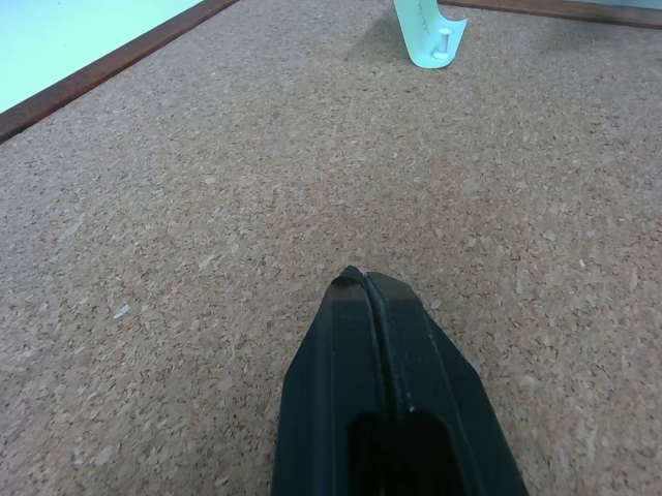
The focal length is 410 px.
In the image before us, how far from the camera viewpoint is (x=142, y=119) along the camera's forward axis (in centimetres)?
16.9

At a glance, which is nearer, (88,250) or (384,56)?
(88,250)

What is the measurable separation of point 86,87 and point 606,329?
0.228 meters

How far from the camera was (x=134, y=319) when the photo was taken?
0.106 metres

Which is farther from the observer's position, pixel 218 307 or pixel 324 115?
pixel 324 115

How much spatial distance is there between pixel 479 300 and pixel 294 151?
8.4cm

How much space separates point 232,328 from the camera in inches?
4.07

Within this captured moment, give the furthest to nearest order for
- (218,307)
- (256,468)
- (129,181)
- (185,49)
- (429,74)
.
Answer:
(185,49)
(429,74)
(129,181)
(218,307)
(256,468)

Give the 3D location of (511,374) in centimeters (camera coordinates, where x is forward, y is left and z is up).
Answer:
(9.2, -4.0, -2.8)

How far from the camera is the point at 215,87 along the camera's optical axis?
0.183 m

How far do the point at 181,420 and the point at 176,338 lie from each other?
0.83 inches

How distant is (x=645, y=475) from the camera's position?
78 mm

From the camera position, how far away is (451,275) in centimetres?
11.0

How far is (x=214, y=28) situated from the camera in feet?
0.745

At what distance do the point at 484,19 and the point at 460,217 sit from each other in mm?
150

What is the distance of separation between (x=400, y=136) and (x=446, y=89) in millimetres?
39

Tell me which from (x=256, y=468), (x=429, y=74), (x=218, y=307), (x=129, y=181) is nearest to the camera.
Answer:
(x=256, y=468)

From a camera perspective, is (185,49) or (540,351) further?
(185,49)

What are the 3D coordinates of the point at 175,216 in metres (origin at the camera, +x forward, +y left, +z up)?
(0.130, 0.051, 0.012)

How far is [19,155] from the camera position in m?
0.158

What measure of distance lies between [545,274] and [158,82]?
18.4 centimetres

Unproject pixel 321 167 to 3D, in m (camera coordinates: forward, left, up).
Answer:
(0.141, 0.004, 0.030)

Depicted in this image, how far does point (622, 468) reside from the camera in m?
0.078
